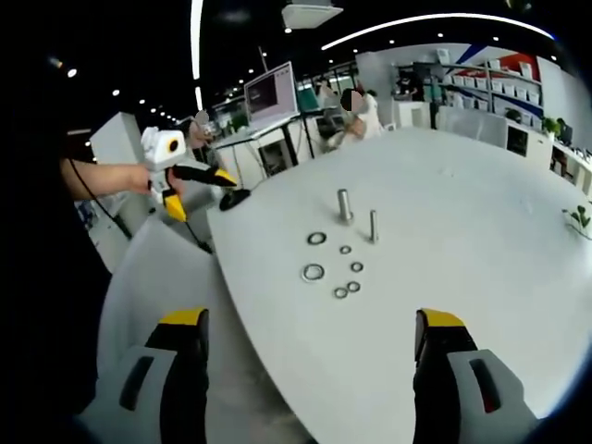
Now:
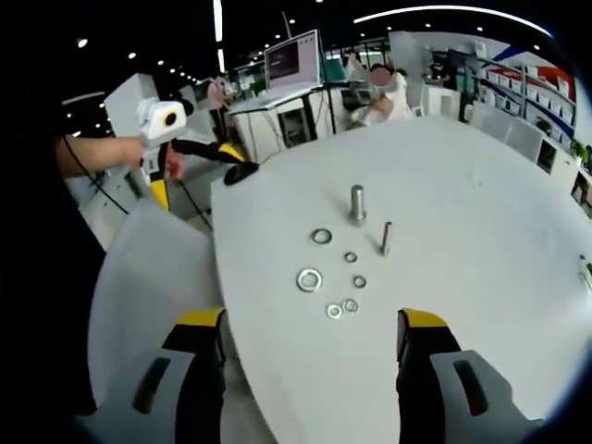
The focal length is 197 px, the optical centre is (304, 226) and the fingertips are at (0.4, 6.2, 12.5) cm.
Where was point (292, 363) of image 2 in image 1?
[308, 345]
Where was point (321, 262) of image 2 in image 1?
[320, 257]
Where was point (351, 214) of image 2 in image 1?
[341, 216]
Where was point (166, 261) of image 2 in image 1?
[176, 274]
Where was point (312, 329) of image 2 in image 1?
[321, 312]
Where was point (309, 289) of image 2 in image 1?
[313, 280]
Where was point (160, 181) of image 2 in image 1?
[173, 196]
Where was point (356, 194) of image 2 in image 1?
[342, 197]
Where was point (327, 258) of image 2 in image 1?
[325, 253]
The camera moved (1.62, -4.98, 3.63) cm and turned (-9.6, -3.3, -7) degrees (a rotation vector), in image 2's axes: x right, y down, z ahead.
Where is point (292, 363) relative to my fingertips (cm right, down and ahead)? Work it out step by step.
In image 1: (308, 345)
Lens distortion: too large to triangulate
Depth by eye: about 18.3 cm
Right of the camera: about -1.3 cm
Down from the camera: about 15.4 cm
From the fingertips = (right, down, depth) - fingertips = (-1.3, 15.4, 18.3) - (0.4, 6.2, 12.5) = (-1.7, 9.2, 5.8) cm
Is that point where the fingertips would close? no
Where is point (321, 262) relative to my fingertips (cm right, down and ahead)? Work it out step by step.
In image 1: (320, 257)
Lens distortion: small
With the camera's turn undone = (320, 257) rotated by (9.6, 3.3, 7) degrees = (329, 226)
Shift in y = 226 - 262 = -36 px
Pixels from centre = 226 - 226 = 0 px
Depth = (focal length * move down - pixels from centre * move ahead) / shift = (197 * (-4.98) - 0 * 3.63) / (-36) = (-981.06 - 0) / (-36) = -981.06 / (-36) = 27.3 cm
Right of the camera = (x - centre x) * depth / focal length = (321 - 304) * 27.3 / 197 = 2.4 cm
Down from the camera = (y - centre y) * depth / focal length = (262 - 226) * 27.3 / 197 = 5.0 cm
From the fingertips = (right, down, depth) - fingertips = (2.4, 5.0, 27.3) - (0.4, 6.2, 12.5) = (2.0, -1.2, 14.8) cm
Is that point where the fingertips would close? no
